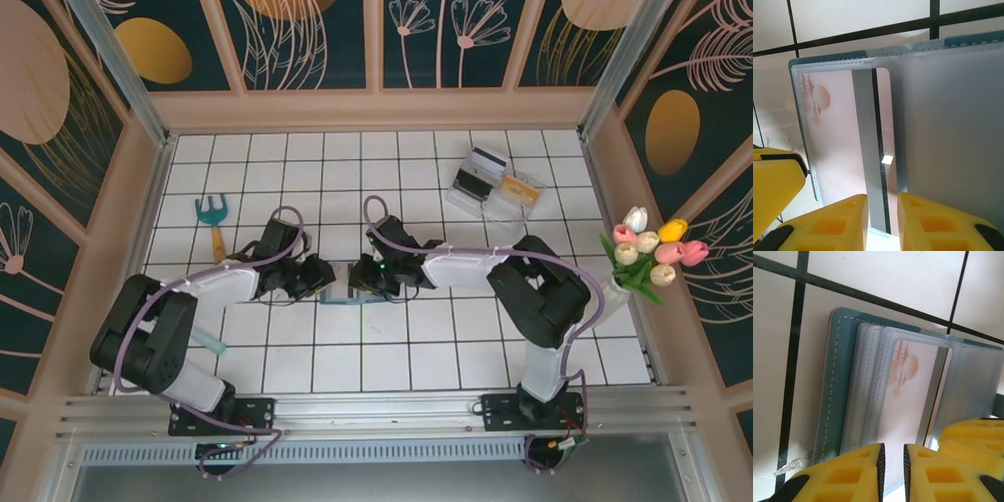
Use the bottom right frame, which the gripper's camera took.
* **the pink credit card located at (908,381) distance from fingertips:** 3.5 cm
